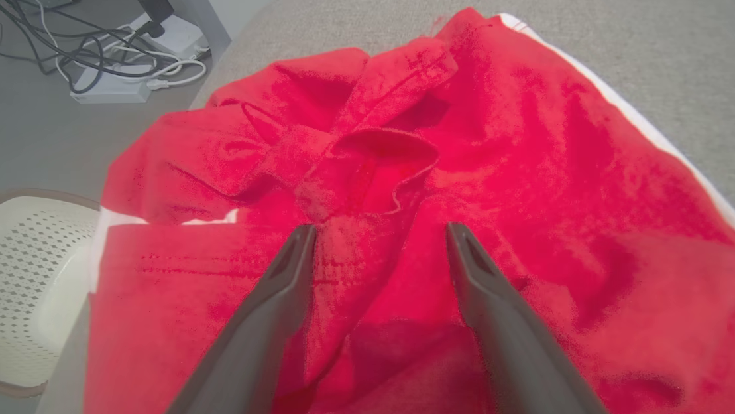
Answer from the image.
Question: Estimate the camera's range to the surface at 709,48. (in meters)
Answer: 0.159

Question: Estimate the camera's range to the white power strip at 114,87. (in meters)
Answer: 0.773

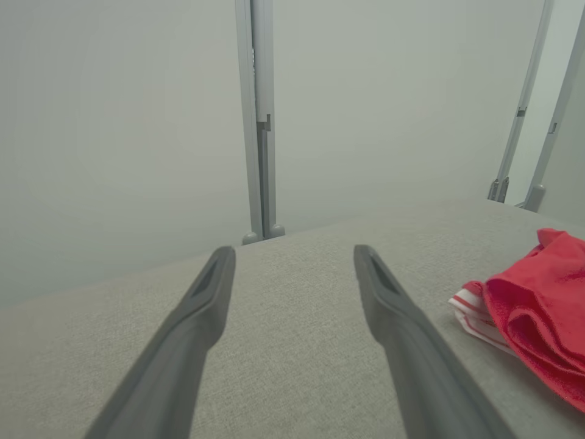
Question: Estimate the camera's range to the surface at 174,391. (in meters)
Answer: 0.059

Question: Estimate the camera's range to the pale wall at 61,122. (in meters)
Answer: 0.467

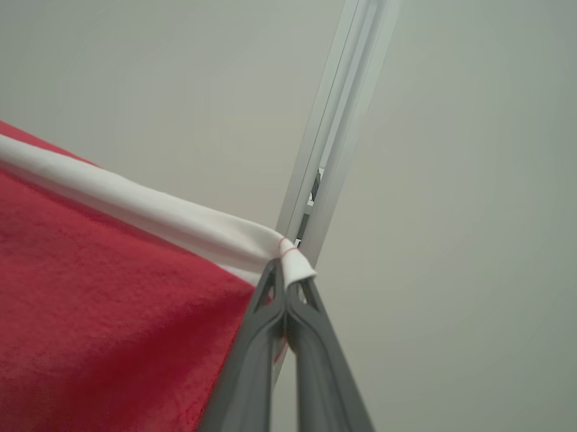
Question: Estimate the camera's range to the light rail at 336,120. (in meters)
Answer: 0.453

Question: Estimate the camera's range to the surface at 297,204. (in meters)
Answer: 0.456

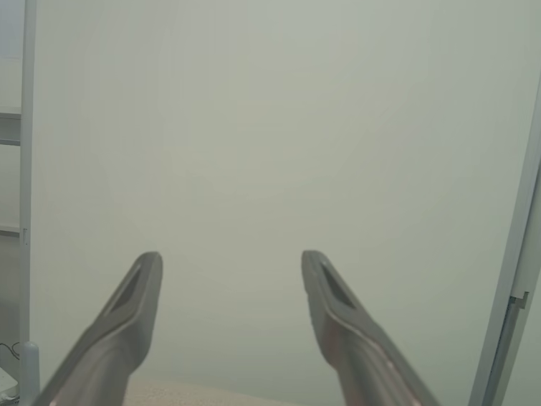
Question: Estimate the camera's range to the surface at 256,132. (in meters)
Answer: 0.683

Question: Estimate the camera's range to the surface at 496,87. (in meters)
Answer: 0.668

